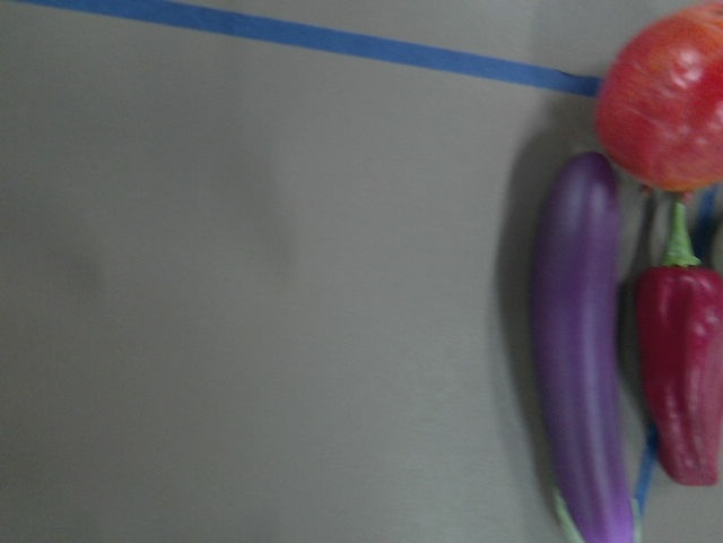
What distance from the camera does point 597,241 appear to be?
0.24 metres

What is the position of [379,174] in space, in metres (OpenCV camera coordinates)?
(0.008, -0.048, 0.254)

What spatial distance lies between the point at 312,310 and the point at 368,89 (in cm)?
10.9

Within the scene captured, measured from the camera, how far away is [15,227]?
23.0cm

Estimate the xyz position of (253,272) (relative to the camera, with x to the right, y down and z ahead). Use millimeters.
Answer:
(-52, -1, 251)

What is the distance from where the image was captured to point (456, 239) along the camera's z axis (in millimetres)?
266

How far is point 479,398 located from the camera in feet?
0.93

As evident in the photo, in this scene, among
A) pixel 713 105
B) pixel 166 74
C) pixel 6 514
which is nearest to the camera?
pixel 713 105

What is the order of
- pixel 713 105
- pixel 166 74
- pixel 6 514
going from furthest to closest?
1. pixel 6 514
2. pixel 166 74
3. pixel 713 105

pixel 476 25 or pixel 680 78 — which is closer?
pixel 680 78

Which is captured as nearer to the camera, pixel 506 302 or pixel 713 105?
pixel 713 105

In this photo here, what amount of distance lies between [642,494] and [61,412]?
0.32 meters

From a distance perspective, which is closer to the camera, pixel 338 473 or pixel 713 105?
pixel 713 105

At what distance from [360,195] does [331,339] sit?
0.241ft

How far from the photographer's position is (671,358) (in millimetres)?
265

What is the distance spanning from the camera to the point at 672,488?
0.31 meters

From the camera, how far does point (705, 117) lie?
0.688 ft

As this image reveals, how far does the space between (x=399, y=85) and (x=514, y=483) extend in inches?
8.73

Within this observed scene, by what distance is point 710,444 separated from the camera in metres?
0.27

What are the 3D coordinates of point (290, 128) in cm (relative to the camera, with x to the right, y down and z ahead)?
(-3.3, -6.7, 24.3)

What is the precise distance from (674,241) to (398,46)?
17.6cm

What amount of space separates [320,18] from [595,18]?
137 mm

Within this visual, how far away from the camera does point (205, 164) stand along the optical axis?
239mm
